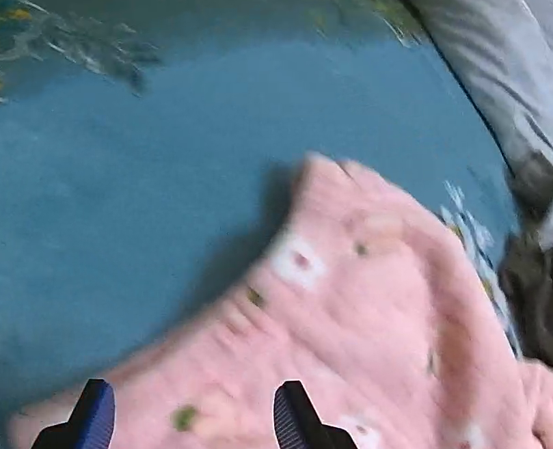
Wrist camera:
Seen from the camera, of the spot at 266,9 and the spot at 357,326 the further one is the spot at 266,9.
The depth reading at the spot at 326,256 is 0.235 m.
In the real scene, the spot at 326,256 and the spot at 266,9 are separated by 0.270 m, point to point.
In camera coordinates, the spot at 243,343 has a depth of 0.202 m.
